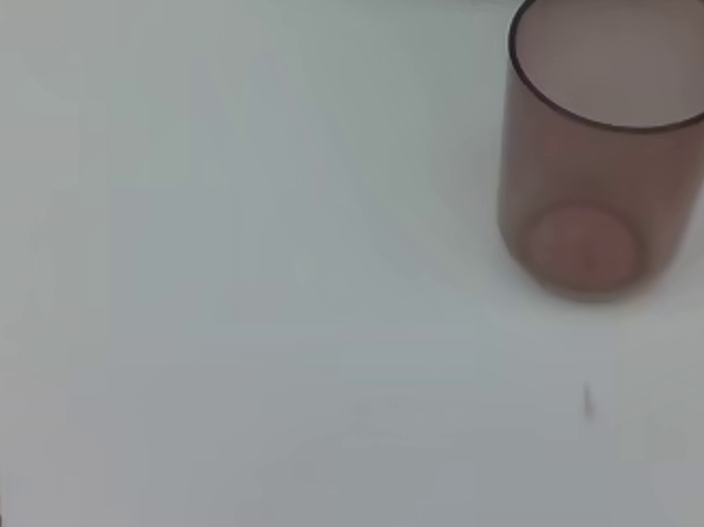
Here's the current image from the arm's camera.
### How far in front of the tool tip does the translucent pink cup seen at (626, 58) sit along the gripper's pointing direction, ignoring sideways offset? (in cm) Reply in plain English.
28 centimetres.

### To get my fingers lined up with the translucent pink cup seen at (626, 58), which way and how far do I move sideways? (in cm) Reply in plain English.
8 centimetres to the right, more or less.

